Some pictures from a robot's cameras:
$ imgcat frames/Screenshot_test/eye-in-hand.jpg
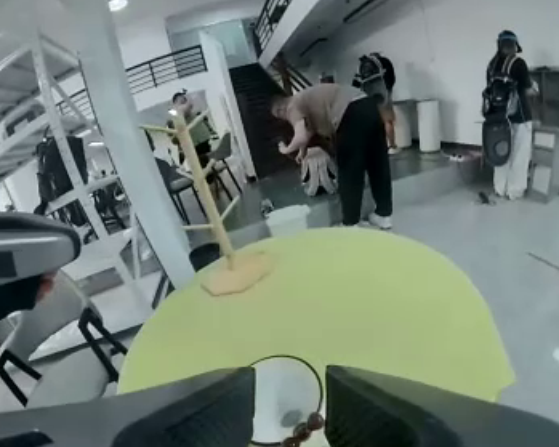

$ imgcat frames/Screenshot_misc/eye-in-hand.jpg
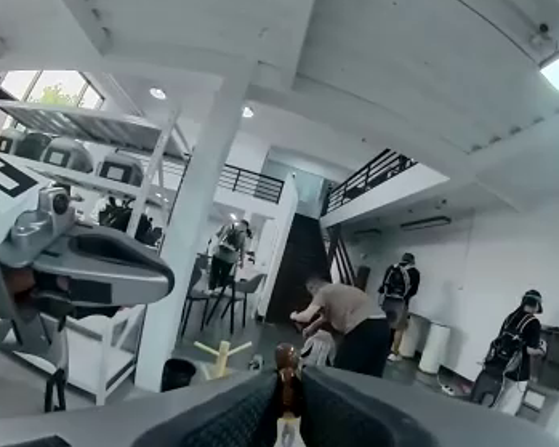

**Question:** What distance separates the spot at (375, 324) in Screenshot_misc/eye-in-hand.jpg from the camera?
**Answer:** Somewhere near 5.1 ft.

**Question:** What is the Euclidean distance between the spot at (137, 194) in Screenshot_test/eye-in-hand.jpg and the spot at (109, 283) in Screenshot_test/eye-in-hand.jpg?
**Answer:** Roughly 3.3 ft in a straight line.

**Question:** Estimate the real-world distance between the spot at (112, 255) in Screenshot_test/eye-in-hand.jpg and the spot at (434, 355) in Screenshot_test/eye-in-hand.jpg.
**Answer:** About 5.0 ft, straight-line.

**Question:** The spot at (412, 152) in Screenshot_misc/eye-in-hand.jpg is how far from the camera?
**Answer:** The spot at (412, 152) in Screenshot_misc/eye-in-hand.jpg sits about 7.3 ft away.

